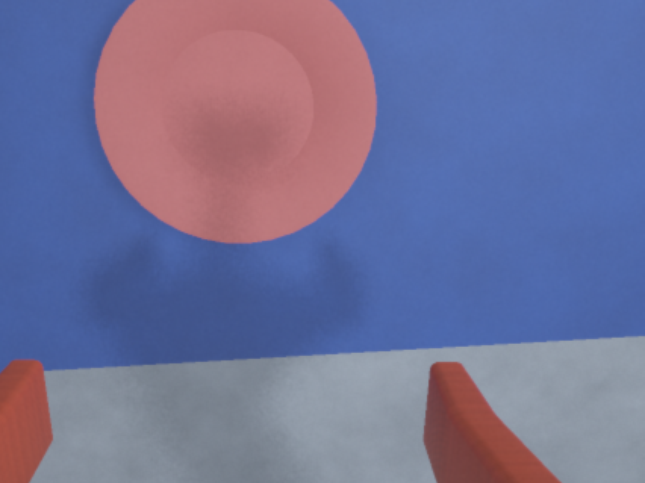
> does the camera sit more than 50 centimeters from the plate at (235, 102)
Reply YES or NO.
NO
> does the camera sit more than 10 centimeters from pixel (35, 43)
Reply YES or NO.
YES
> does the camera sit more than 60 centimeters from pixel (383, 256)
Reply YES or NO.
NO
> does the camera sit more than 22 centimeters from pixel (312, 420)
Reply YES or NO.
YES
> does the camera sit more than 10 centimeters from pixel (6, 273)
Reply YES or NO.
YES
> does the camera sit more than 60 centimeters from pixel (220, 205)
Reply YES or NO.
NO
